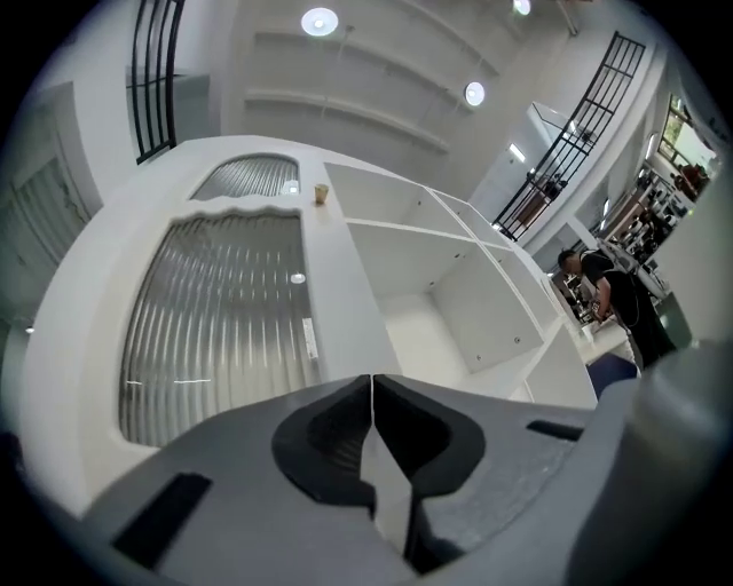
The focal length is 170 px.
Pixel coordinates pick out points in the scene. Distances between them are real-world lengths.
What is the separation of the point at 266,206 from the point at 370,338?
21.4 cm

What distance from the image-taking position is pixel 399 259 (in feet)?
1.280

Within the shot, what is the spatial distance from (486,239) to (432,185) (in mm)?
5458

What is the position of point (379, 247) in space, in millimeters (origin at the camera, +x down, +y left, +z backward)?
(-89, -23, -340)

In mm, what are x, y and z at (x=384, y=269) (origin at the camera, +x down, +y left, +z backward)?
(-53, -37, -404)

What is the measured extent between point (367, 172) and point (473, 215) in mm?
523

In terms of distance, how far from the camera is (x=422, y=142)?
3700 mm

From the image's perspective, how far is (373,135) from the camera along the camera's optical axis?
11.341ft

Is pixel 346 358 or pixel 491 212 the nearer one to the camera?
pixel 346 358

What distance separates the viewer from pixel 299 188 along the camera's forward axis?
23.6cm

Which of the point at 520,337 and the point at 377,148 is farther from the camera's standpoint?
the point at 377,148

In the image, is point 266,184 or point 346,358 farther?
point 266,184

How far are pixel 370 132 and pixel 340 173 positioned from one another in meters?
4.621

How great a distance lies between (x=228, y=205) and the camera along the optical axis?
17.9 cm

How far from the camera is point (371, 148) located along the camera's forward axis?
12.287 ft

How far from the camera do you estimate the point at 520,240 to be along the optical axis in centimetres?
289.3

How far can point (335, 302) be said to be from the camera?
14.3 cm

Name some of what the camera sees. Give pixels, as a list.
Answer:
- door [218, 333]
- person [624, 303]
